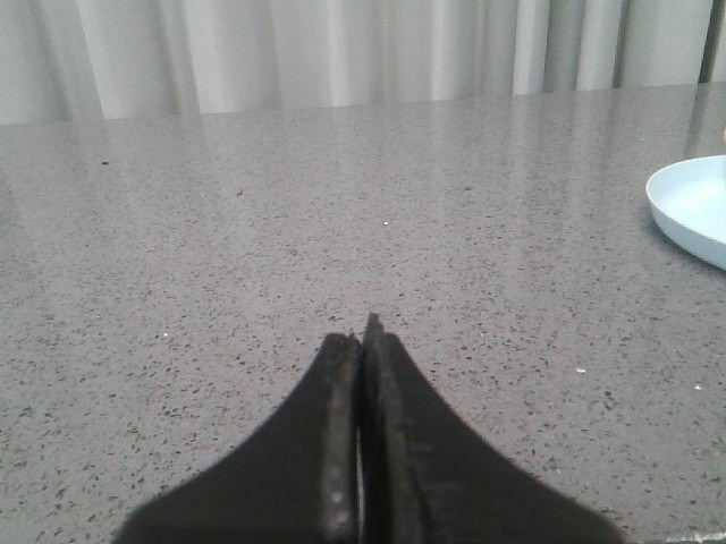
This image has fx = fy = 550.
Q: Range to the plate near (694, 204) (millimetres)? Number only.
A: 368
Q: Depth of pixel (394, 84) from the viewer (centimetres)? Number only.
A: 75.0
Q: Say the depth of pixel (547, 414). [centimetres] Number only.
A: 21.1
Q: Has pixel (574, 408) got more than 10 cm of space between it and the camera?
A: Yes.
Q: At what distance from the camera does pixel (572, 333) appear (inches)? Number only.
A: 10.1
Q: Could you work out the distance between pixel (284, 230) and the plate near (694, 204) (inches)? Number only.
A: 10.7
